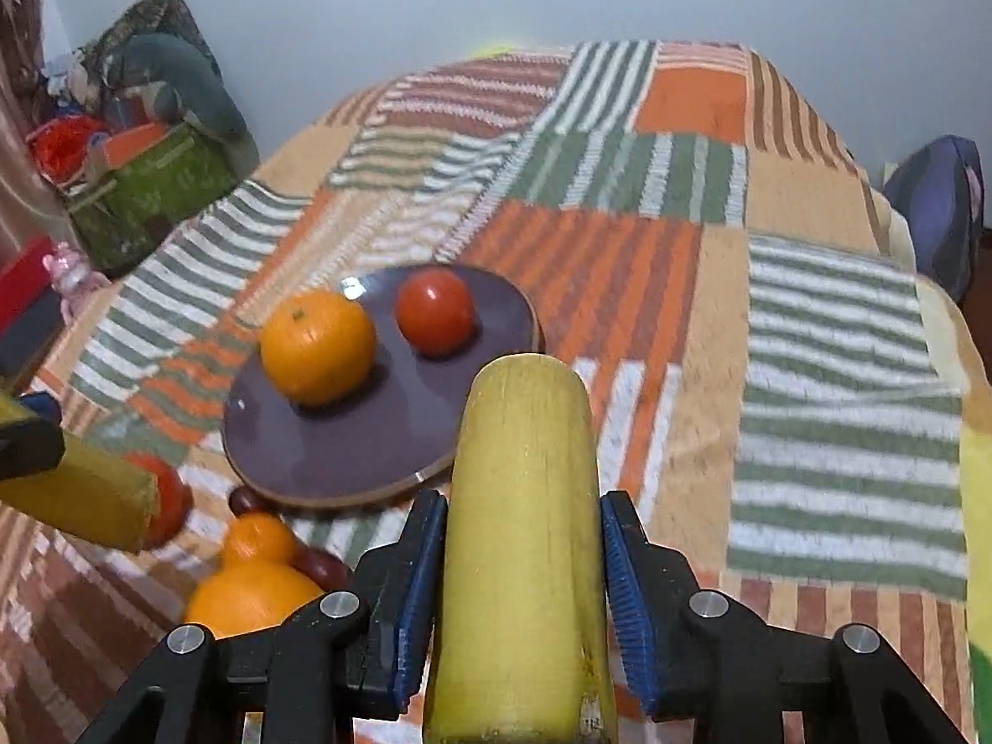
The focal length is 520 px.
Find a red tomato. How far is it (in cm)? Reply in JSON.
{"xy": [434, 310], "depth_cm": 28.3}
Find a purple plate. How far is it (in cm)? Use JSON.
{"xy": [332, 447], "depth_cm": 26.3}
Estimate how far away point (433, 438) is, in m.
0.251
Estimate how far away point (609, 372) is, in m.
0.262
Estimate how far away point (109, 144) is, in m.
1.019
